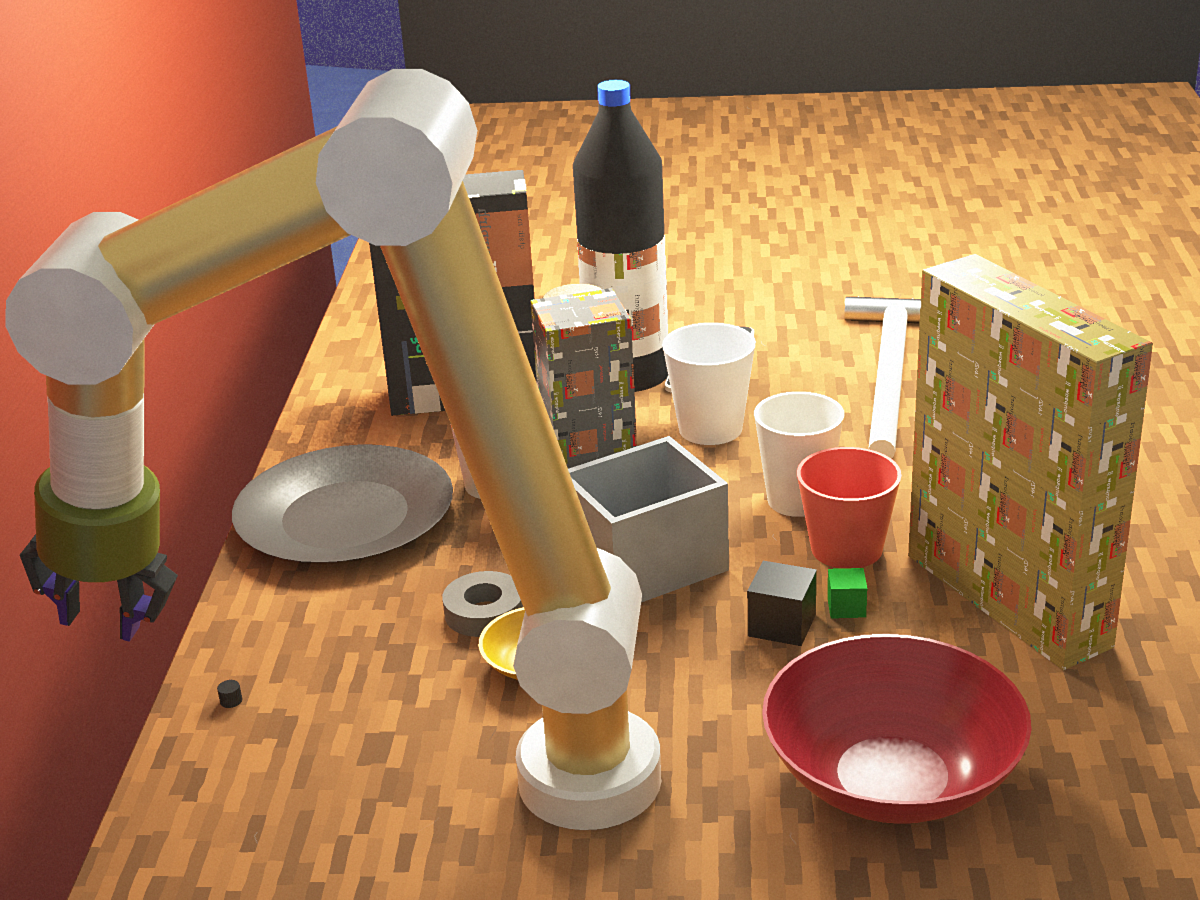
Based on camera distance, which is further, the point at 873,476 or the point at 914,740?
the point at 873,476

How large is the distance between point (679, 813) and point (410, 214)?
484mm

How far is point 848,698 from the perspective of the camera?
1.278m

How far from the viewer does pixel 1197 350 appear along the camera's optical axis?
5.810 ft

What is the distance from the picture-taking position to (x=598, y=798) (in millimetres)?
1182

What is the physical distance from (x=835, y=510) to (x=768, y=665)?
0.153 metres

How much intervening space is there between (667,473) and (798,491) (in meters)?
0.119

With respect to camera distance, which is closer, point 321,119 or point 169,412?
point 169,412

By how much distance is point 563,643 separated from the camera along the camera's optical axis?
1125mm

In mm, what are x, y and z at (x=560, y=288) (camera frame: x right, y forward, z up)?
(-39, 1666, 158)

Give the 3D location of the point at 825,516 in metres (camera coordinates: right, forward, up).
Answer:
(0.189, 1.432, -0.056)

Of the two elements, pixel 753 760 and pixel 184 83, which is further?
pixel 184 83

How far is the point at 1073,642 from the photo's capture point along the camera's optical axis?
1317 mm

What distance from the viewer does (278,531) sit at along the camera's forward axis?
5.074ft

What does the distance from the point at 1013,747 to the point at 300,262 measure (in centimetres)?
158.9

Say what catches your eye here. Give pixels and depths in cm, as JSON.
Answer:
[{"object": "bin", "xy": [661, 530], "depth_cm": 141.0}, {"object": "cup", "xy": [791, 446], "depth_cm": 148.9}]

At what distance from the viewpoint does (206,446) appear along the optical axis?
2047 millimetres

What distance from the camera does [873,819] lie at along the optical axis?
115.9cm
